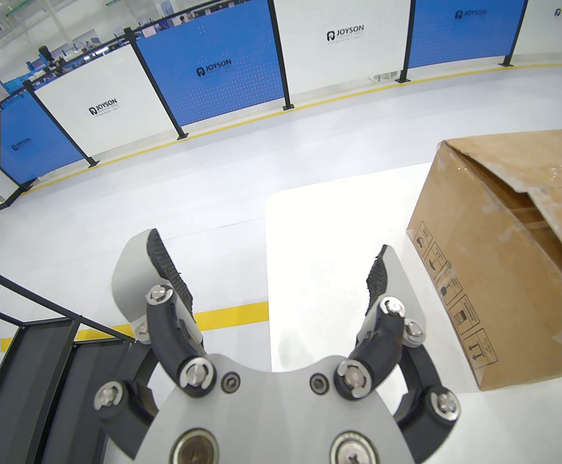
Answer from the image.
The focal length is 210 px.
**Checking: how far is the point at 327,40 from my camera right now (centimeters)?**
approximately 209.5 cm

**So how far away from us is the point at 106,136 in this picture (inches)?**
approximately 103.0 in

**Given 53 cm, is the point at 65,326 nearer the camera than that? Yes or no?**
no

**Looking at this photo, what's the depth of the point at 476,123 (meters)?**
approximately 1.631 m

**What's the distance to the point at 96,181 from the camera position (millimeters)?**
approximately 2338 mm

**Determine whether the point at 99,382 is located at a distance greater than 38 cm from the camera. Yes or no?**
yes

